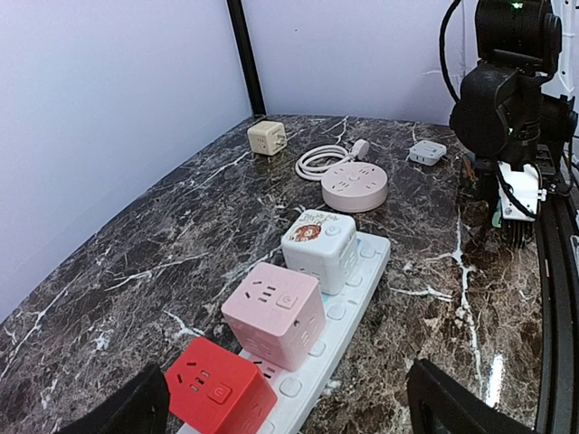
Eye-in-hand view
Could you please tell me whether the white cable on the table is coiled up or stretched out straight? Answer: The white cable is coiled up in loops.
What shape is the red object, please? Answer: The red object is shaped roughly like a cube.
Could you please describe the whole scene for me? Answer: A dark, marble-patterned tabletop holds a white power strip with red, pink and white cube-shaped adapters on it. Behind it are a round pale pink socket unit with a coiled white cable, a small cream cube and a small pale grey or white object. Black robotic equipment stands at the right, and dark gripper tips show at the bottom edge.
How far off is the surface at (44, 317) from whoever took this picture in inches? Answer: Around 14.4 inches.
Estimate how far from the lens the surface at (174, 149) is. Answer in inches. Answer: Around 28.0 inches.
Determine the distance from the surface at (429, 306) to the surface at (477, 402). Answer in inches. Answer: Around 10.1 inches.
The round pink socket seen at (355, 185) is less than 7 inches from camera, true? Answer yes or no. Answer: No.
